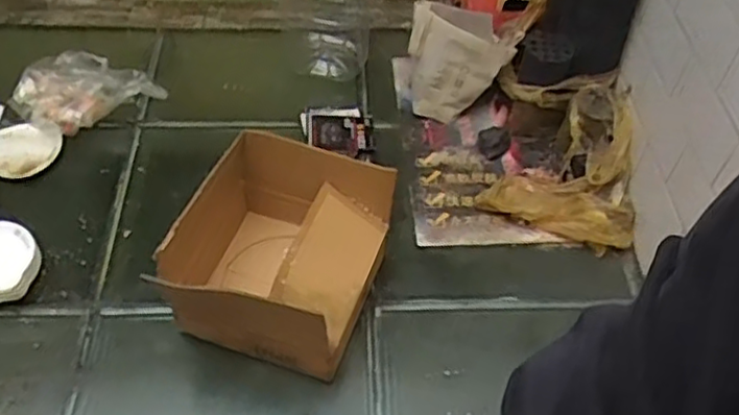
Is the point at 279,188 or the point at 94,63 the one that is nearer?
the point at 279,188

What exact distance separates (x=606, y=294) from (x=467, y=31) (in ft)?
2.91

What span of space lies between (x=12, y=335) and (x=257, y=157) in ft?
2.41

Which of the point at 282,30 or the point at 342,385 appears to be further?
the point at 282,30

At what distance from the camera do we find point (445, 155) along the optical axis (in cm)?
218.8

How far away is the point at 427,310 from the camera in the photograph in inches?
71.93

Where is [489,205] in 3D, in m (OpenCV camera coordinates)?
(0.344, -0.005, 2.061)

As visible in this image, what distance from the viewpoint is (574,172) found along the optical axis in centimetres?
211.9

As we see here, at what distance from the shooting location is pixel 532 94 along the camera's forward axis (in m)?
2.17

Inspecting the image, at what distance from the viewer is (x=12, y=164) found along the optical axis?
7.035 ft

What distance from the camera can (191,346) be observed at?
1722 mm

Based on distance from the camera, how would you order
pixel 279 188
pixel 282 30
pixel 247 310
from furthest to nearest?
pixel 282 30 > pixel 279 188 > pixel 247 310

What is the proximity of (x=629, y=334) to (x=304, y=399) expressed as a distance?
56.43 inches

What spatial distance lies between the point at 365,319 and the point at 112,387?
2.013 feet

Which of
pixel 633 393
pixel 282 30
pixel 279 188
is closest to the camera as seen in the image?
pixel 633 393

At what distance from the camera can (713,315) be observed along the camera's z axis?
23.3 cm

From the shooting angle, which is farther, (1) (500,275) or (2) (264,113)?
(2) (264,113)

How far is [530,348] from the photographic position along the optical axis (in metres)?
1.80

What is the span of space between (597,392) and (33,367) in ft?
5.50

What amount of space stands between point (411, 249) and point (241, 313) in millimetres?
608

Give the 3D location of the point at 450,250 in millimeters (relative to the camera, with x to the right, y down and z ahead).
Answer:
(222, 119, 1963)

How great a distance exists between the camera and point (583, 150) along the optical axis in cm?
203.5

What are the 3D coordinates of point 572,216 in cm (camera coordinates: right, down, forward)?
(55.8, 2.4, 196.5)
